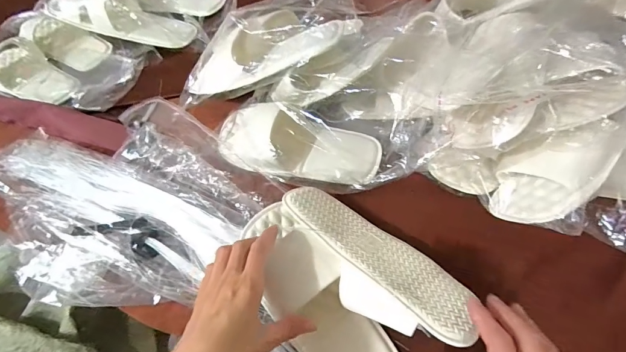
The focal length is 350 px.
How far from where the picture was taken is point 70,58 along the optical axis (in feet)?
2.120

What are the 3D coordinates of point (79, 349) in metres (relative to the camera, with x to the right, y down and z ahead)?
(-0.437, 0.325, 0.650)

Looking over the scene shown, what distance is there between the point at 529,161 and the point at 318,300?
274 millimetres

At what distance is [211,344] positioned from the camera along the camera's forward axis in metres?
0.278

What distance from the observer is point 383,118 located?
1.518ft

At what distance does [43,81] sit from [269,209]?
1.706 ft

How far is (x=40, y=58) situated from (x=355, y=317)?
2.349 ft

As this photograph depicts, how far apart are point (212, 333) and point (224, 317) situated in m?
0.014

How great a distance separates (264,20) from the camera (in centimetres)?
55.8

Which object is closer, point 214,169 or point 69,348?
point 214,169

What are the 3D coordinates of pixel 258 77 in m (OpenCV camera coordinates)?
(-0.077, -0.139, 0.487)

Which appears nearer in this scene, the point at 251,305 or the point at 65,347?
the point at 251,305

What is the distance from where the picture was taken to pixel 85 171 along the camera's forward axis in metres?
0.504

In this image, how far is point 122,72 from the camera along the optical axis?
59.4cm

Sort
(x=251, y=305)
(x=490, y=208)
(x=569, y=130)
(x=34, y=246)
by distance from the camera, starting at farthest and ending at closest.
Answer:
1. (x=34, y=246)
2. (x=490, y=208)
3. (x=569, y=130)
4. (x=251, y=305)

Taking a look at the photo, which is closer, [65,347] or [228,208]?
[228,208]

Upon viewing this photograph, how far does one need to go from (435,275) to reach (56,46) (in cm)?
76.9

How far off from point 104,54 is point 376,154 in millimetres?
543

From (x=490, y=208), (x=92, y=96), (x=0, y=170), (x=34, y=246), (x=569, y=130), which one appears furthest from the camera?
(x=92, y=96)

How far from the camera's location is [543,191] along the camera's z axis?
37.1cm

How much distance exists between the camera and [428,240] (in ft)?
1.436

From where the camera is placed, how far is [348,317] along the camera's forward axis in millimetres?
368

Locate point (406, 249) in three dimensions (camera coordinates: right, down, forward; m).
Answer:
(0.103, 0.082, 0.384)
